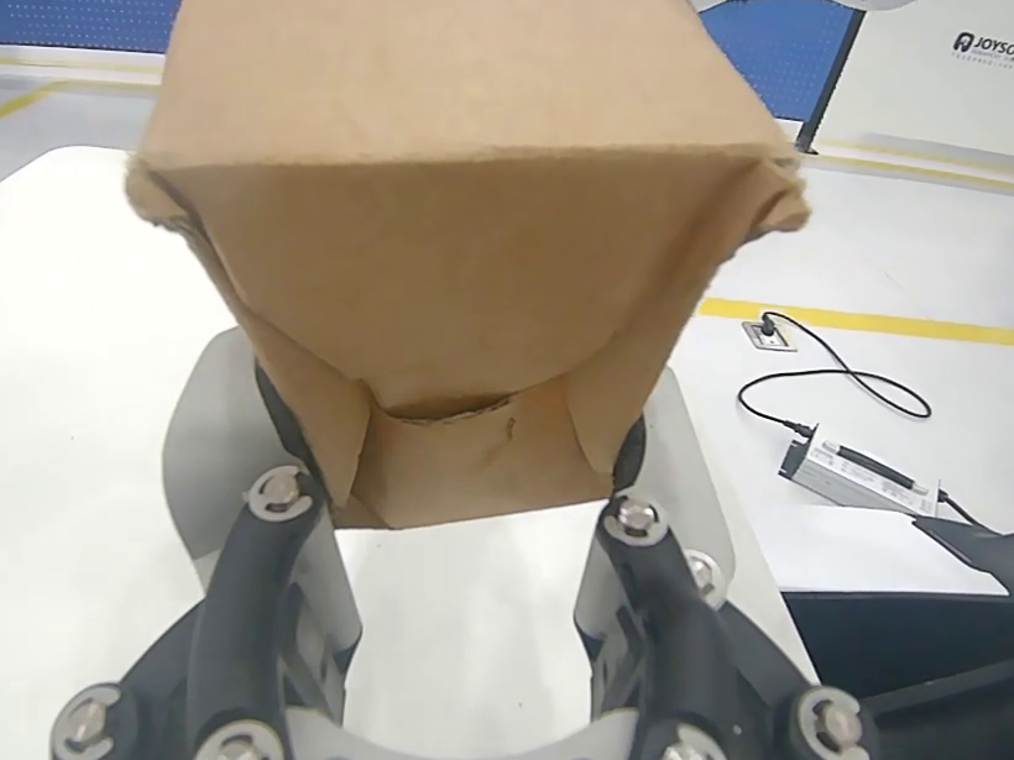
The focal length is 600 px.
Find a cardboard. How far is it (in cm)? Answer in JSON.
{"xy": [461, 167], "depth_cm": 5.8}
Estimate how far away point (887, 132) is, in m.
2.973
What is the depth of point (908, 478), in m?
1.140
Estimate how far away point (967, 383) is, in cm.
154.1
